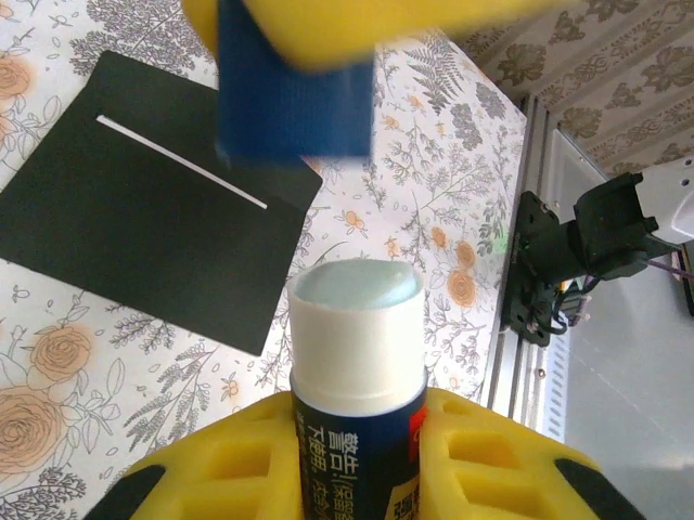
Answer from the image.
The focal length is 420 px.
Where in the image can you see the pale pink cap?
I don't see a pale pink cap.
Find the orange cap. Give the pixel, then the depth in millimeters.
I can't answer that: there isn't an orange cap in the photo.
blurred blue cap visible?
Yes.
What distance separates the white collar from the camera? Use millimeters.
Approximately 66 mm.
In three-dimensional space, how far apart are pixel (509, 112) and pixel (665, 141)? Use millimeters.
My estimate is 270 mm.
